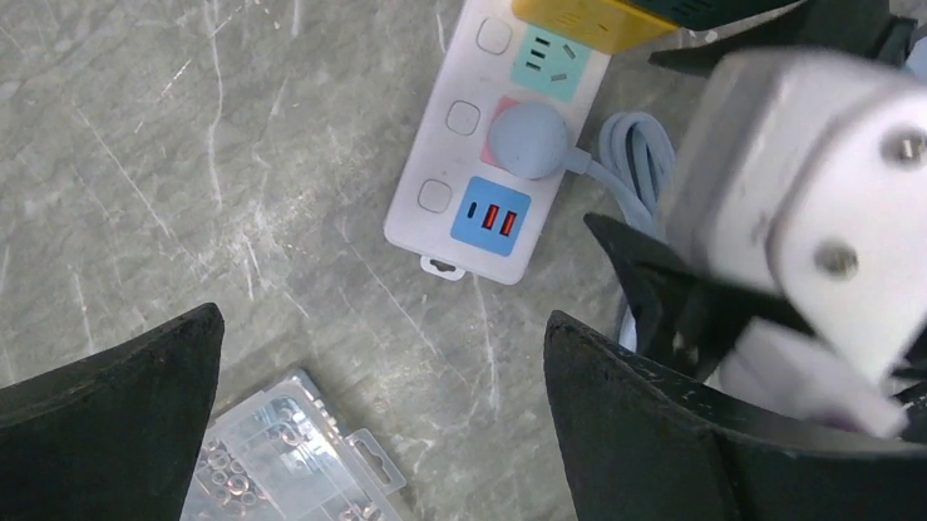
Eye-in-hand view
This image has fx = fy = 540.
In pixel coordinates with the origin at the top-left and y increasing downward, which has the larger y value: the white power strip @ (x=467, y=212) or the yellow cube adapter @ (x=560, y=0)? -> The white power strip.
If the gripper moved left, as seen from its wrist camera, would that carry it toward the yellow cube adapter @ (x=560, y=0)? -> No.
